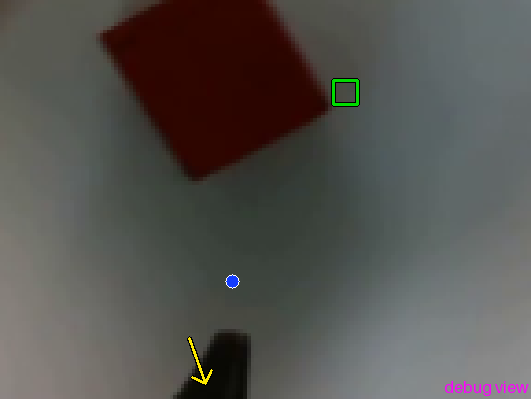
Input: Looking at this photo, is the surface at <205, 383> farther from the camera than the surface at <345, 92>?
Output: No
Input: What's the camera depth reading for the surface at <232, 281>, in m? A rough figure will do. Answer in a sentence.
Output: The range from the camera to the surface at <232, 281> is 0.24 metres.
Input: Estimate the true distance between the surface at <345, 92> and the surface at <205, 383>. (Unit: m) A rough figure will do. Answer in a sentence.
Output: Measured in 3D, the distance from the surface at <345, 92> to the surface at <205, 383> is 0.16 metres.
